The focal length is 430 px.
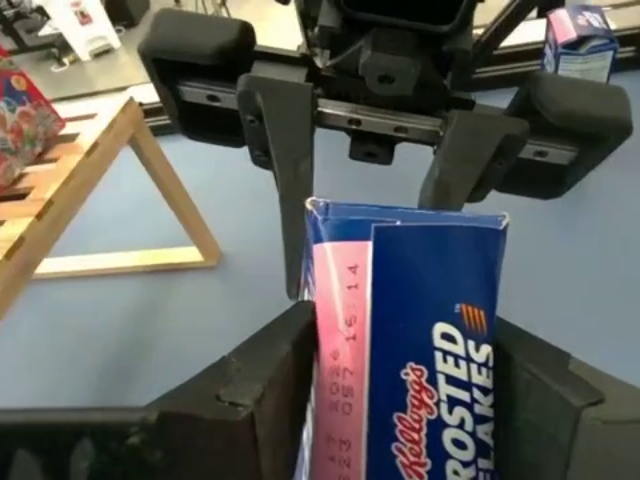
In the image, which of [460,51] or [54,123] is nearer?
[460,51]

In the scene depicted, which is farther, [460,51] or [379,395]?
[460,51]

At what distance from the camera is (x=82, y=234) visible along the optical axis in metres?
0.50

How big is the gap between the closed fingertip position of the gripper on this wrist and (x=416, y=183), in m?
0.34

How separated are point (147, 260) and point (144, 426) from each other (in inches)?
16.84

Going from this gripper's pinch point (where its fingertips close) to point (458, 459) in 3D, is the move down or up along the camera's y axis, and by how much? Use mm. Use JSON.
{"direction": "down", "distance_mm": 19}

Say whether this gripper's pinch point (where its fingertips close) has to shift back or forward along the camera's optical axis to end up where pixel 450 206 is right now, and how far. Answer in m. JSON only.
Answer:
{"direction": "forward", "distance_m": 0.050}

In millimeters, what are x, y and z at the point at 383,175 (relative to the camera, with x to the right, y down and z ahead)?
(67, -68, 450)

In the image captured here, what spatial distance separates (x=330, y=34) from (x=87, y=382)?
0.34m

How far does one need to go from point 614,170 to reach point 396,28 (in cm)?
32.5

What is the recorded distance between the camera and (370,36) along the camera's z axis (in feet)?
0.52

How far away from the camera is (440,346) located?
0.08 metres

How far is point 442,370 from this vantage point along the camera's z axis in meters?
0.08

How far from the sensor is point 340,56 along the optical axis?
16.6 cm

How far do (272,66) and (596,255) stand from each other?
0.953ft

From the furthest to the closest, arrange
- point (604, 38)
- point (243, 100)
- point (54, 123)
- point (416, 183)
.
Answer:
point (416, 183) → point (604, 38) → point (54, 123) → point (243, 100)

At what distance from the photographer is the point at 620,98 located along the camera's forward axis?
0.15 m

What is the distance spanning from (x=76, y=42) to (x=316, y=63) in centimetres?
411.2

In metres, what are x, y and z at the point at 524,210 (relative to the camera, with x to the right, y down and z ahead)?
(0.181, -0.027, 0.371)

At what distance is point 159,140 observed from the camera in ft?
2.03

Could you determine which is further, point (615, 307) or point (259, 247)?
point (259, 247)

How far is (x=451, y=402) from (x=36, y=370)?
413 mm

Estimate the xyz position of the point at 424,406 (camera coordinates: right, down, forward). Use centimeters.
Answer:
(1.9, 2.9, 7.5)

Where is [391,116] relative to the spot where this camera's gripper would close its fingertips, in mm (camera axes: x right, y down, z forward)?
(12, -70, 66)

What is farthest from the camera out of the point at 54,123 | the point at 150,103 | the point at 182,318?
the point at 150,103

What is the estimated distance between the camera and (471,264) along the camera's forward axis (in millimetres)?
79

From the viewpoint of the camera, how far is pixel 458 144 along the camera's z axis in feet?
0.51
